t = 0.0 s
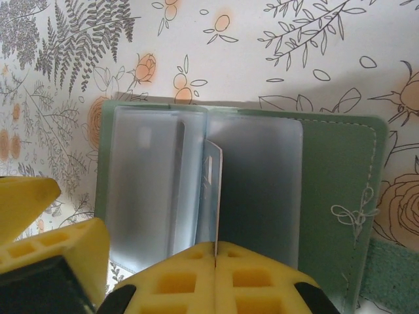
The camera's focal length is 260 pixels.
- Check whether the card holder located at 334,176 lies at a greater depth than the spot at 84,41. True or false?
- False.
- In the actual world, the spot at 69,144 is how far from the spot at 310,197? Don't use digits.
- Twenty centimetres.
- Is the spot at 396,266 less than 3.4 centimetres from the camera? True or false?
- False.
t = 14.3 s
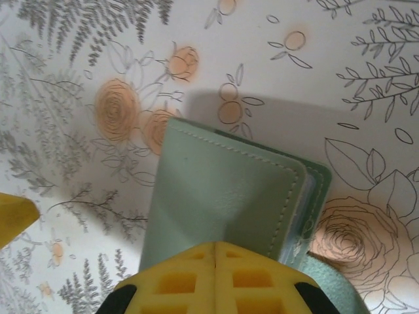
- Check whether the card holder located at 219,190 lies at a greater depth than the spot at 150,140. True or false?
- False.
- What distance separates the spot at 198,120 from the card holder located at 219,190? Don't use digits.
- Five centimetres.
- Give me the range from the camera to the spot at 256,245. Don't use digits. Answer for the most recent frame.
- Nine centimetres.
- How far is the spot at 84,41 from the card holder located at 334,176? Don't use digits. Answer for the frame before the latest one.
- Twenty-one centimetres.
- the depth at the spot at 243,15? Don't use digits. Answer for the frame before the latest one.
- Twelve centimetres.
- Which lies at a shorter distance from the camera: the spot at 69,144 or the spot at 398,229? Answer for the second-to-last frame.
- The spot at 398,229.
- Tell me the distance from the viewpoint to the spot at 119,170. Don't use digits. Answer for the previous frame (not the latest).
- Sixteen centimetres.
